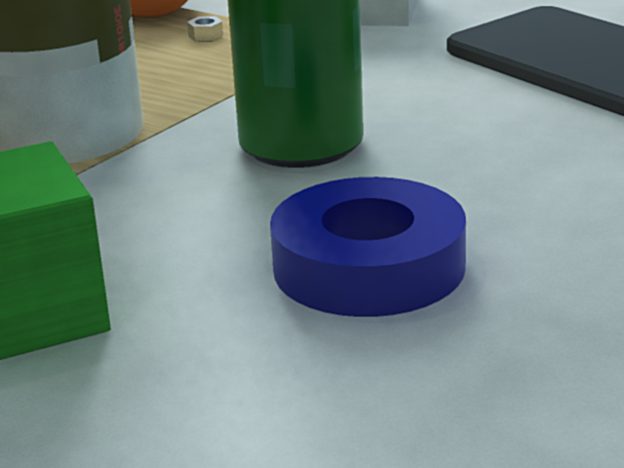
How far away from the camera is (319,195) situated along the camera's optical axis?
0.456 meters

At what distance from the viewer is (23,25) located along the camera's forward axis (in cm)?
50.5

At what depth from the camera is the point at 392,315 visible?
418mm

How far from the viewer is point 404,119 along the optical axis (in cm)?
56.3

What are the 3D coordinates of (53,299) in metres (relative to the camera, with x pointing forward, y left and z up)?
(0.403, 0.082, -0.021)

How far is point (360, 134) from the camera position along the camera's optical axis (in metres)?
0.530

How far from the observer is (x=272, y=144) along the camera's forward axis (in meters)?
0.516

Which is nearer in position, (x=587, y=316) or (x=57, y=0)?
(x=587, y=316)

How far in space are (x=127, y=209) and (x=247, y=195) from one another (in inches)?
1.85

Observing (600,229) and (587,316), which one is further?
(600,229)

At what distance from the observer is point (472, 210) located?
482 mm

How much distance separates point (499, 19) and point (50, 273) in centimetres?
33.4

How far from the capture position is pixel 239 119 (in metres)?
0.527

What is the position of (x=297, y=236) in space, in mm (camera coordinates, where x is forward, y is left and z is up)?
(429, 5, -1)

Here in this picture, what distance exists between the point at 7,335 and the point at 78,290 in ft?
0.086

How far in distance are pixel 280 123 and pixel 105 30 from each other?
0.082 meters

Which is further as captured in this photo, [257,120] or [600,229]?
[257,120]
